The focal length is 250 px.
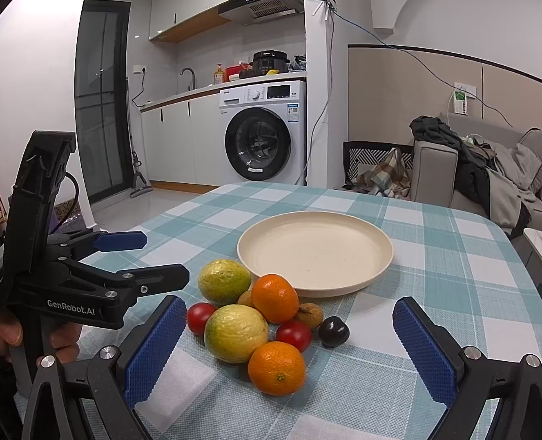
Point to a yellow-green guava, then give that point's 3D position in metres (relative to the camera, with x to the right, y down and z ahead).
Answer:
(236, 332), at (-0.025, 0.079, 0.163)

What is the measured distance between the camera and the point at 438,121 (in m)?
0.946

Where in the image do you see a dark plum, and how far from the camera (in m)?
(333,332), 0.181 m

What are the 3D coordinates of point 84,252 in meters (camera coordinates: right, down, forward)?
(-0.171, 0.026, 0.180)

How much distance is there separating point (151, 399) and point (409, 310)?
0.193 meters

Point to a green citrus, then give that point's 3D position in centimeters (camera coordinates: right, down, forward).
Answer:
(224, 281), at (-4.4, 5.6, 22.6)

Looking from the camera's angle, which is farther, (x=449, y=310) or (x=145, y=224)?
(x=145, y=224)

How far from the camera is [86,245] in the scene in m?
0.183

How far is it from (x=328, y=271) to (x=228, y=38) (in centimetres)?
241.7

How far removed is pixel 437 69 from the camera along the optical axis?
1206 millimetres

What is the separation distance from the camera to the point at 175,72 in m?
2.297

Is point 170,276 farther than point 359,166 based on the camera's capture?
No

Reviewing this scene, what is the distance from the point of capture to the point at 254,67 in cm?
162.6

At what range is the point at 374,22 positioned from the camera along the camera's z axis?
1274mm

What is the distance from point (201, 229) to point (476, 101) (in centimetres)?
185.5

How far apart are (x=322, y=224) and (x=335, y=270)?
0.363ft

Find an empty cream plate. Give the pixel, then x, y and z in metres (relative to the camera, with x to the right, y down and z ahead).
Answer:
(315, 252), at (0.059, 0.043, 0.327)

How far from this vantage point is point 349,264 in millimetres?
296

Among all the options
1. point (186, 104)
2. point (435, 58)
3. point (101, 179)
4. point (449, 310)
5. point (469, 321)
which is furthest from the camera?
point (101, 179)

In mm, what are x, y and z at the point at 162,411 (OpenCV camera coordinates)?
(-86, 141, 133)

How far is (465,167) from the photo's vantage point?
0.844 meters
